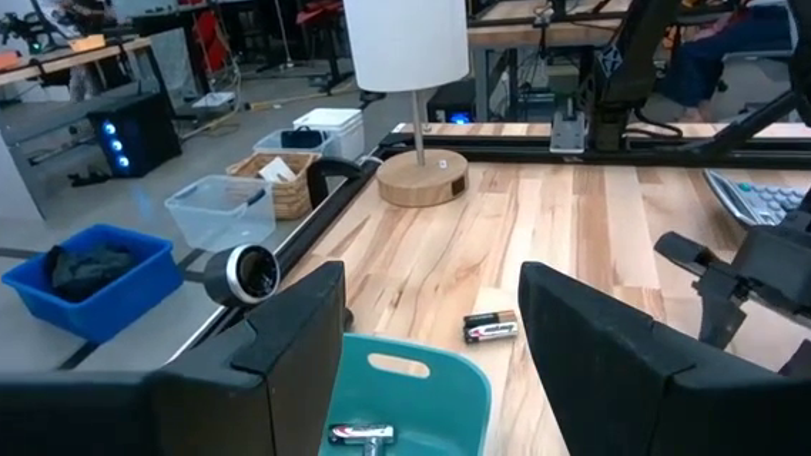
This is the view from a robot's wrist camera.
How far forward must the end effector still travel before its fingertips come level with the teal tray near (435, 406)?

163 mm

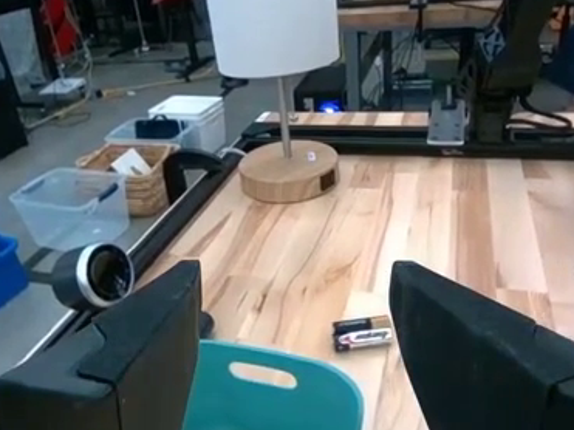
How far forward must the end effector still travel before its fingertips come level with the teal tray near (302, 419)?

162 mm

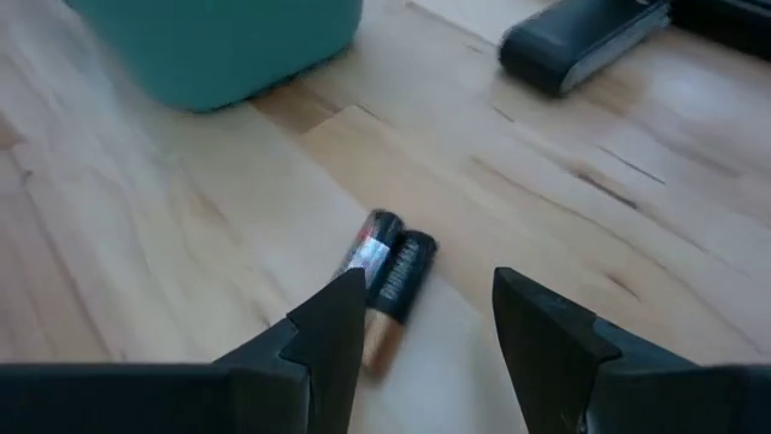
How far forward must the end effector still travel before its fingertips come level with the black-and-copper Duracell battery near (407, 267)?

21 mm

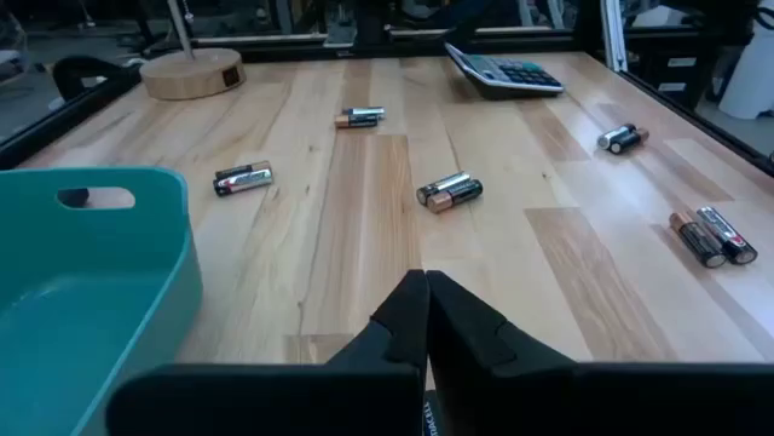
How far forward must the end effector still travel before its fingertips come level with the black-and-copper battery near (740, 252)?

140 mm

